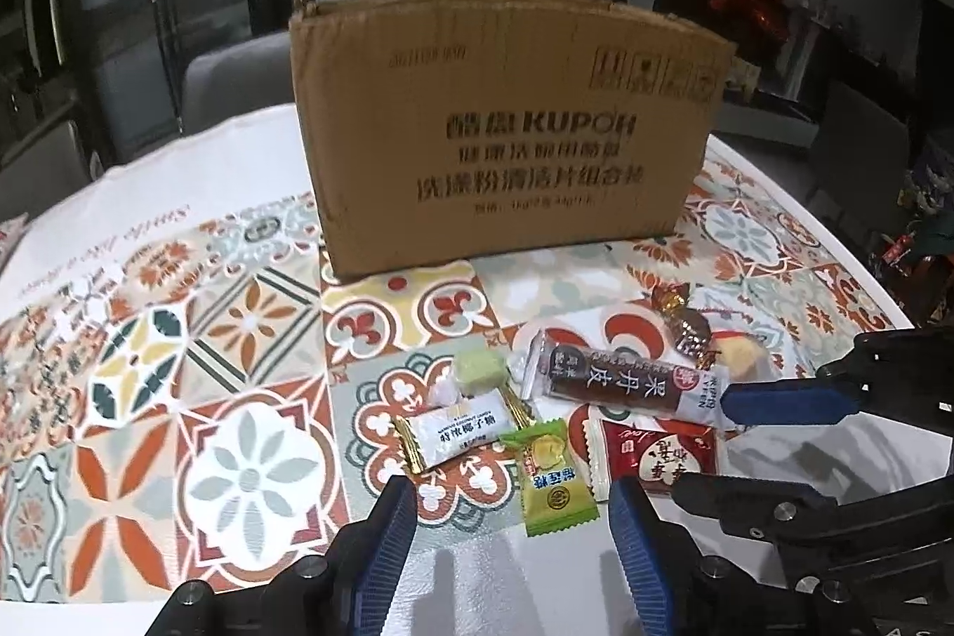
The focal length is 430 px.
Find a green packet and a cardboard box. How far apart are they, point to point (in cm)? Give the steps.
Green packet: at (558, 500), depth ≈ 16.6 cm
Cardboard box: at (465, 123), depth ≈ 17.8 cm
Offset across the image ≈ 17.3 cm
Depth offset = 17.8 − 16.6 = 1.2 cm
Straight-line distance = √(offset across the image² + depth offset²) = √(17.3² + 1.2²) = 17.3 cm
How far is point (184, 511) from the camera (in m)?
0.149
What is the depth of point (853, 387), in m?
0.123
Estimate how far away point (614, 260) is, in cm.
26.7
